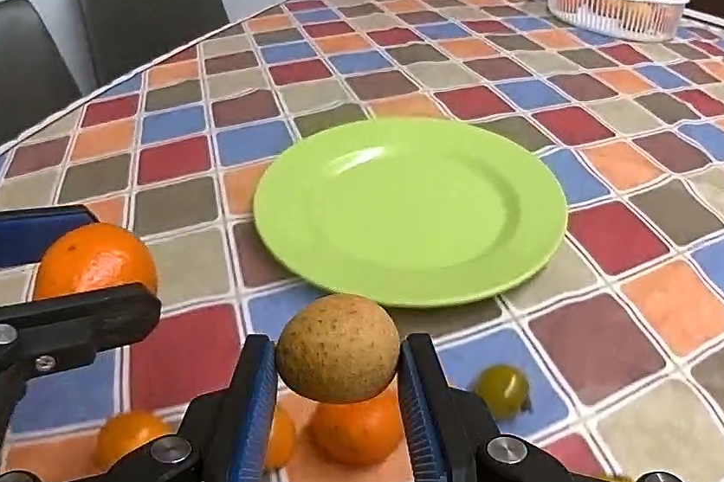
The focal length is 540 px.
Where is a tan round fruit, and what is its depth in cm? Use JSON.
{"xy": [336, 352], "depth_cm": 11.0}
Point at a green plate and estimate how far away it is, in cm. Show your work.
Position in the image: (408, 212)
Edge pixels: (253, 201), (565, 223)
Apparent size = sqrt((565 - 253)^2 + (223 - 201)^2) = 313 px
Real size ≈ 21.4 cm
Distance from the camera = focal length * real size / apparent size = 540 * 21.4 / 313 = 36.9 cm
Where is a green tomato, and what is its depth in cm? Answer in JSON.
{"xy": [504, 388], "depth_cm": 23.5}
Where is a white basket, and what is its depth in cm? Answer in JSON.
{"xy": [577, 1], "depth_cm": 75.9}
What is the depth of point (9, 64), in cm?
81.1
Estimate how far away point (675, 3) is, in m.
0.65
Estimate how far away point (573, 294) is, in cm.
30.8
